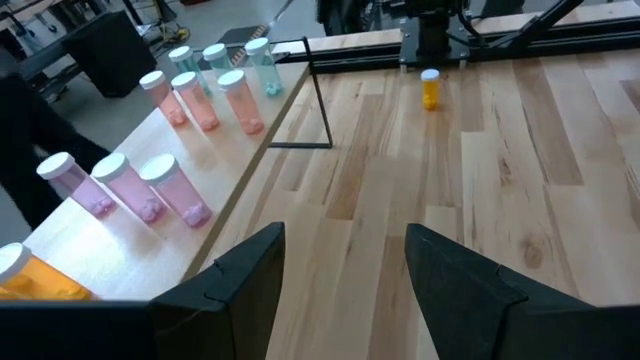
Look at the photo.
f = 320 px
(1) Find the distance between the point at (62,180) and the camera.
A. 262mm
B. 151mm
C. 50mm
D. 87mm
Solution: A. 262mm
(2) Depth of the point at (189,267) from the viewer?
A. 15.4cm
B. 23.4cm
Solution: B. 23.4cm
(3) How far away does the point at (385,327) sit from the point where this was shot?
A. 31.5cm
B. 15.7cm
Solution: A. 31.5cm
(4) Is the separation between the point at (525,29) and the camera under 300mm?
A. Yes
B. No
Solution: B. No
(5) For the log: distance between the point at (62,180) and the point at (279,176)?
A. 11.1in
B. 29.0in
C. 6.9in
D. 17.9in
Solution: A. 11.1in
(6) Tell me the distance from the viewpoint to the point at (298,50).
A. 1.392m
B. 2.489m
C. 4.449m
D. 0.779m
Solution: D. 0.779m
